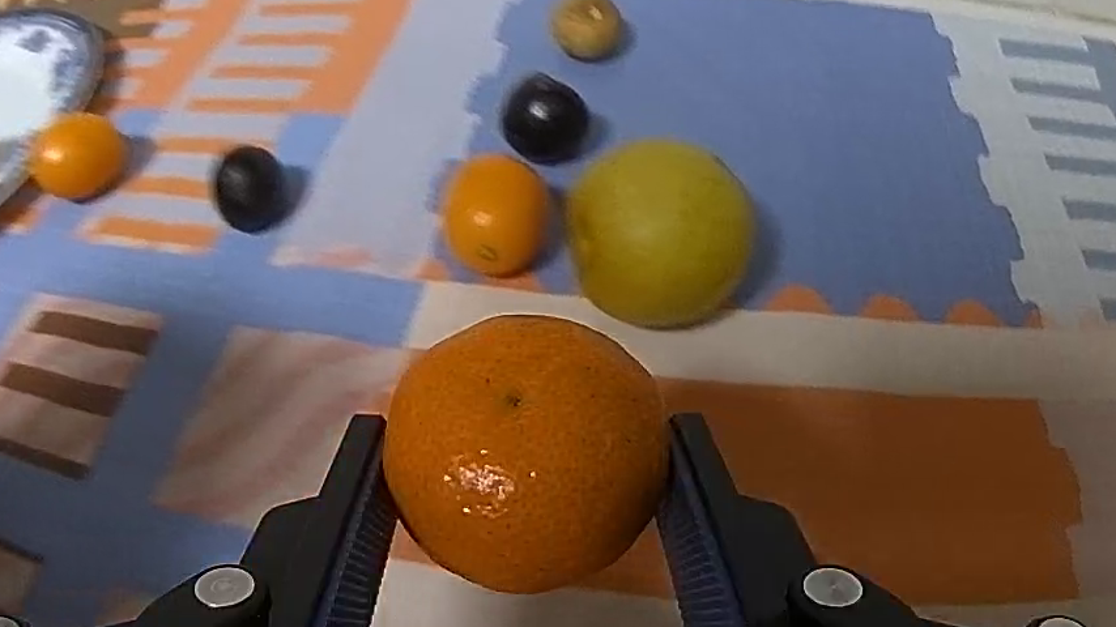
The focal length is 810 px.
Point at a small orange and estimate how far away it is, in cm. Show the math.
Position in the image: (524, 442)
Edge pixels: (383, 453), (667, 453)
Apparent span = 667 - 383 = 284 px
True span ≈ 3.8 cm
Depth = focal length × true span / apparent span = 810 × 3.8 / 284 = 10.8 cm
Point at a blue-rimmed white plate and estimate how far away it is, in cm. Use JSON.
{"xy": [8, 71], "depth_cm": 35.1}
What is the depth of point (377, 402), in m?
0.206
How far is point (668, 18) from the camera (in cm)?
33.2
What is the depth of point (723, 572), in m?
0.082
